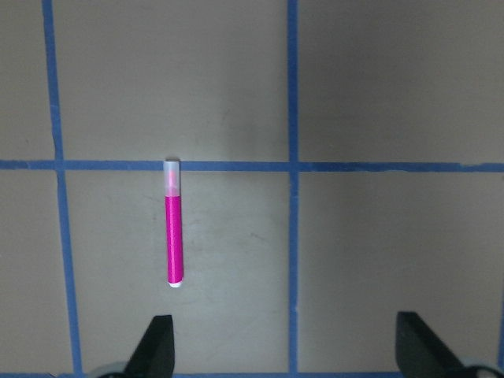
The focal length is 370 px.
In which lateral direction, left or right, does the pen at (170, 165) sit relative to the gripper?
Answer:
left
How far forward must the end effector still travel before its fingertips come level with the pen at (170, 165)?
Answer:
220 millimetres
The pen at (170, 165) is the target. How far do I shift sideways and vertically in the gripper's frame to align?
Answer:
left: 100 millimetres and up: 58 millimetres
